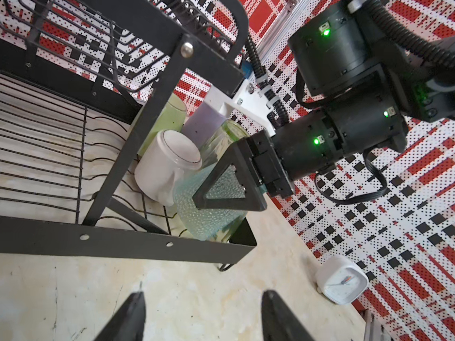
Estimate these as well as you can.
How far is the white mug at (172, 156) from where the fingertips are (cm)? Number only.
24.5
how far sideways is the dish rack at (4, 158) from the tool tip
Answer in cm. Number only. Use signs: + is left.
23.3
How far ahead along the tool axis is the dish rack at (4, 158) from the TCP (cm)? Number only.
18.7
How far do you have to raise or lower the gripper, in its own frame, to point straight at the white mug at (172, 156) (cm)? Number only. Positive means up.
-3.8
